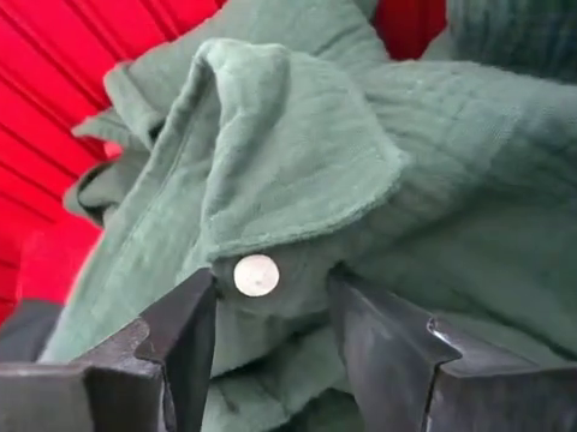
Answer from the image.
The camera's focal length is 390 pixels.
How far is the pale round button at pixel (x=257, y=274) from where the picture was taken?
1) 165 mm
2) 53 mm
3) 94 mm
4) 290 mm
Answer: 3
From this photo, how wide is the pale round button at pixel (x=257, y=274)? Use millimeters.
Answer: 11 mm
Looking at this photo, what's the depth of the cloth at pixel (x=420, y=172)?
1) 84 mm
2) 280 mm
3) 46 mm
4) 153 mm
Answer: 1
